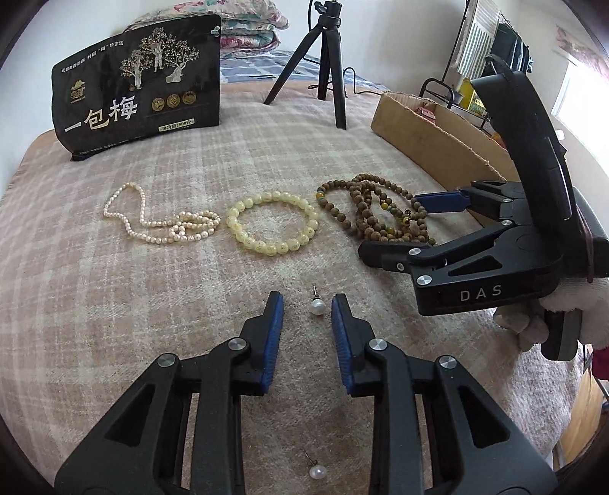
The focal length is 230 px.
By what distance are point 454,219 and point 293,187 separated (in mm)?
164

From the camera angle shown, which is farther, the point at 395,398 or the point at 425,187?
the point at 425,187

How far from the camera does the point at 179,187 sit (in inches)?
6.82

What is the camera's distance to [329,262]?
0.150m

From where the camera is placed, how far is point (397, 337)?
4.81 inches

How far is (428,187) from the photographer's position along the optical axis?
0.761 ft

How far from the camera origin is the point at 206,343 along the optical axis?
0.346 ft

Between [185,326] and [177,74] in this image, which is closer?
[185,326]

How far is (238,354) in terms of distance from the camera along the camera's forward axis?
0.069 m

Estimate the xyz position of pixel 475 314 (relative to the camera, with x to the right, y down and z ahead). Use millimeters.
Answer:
(130, 57, 138)

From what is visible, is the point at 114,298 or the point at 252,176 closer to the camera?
the point at 114,298

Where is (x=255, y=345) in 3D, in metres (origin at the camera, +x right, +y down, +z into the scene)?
(-0.018, 0.037, 0.077)

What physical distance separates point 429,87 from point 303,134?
2.104 m

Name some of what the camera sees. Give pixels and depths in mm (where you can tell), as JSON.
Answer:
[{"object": "pearl necklace", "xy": [164, 223]}, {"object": "black snack bag", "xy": [140, 99], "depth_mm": 187}, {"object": "pearl stud earring", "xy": [316, 305], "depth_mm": 125}, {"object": "black tripod", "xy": [327, 64]}, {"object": "pale yellow bead bracelet", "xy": [272, 227]}]

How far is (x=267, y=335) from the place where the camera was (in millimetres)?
82

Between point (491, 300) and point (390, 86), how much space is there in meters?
2.200

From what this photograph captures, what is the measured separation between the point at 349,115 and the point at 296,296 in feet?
1.051

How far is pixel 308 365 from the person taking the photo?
0.353ft
